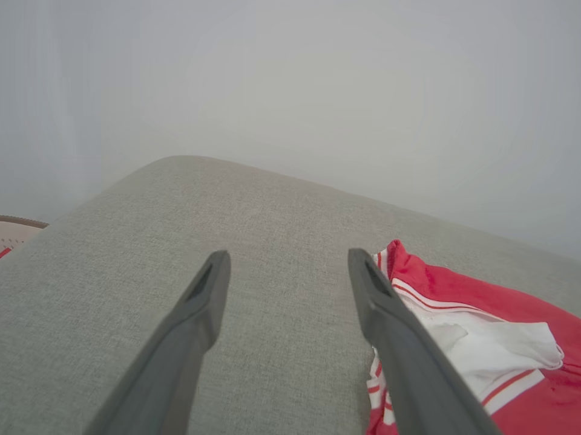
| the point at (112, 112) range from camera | 71 centimetres |
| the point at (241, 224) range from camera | 34 centimetres |
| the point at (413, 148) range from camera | 63 centimetres |
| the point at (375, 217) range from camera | 38 centimetres |
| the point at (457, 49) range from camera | 52 centimetres |
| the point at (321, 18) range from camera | 53 centimetres |
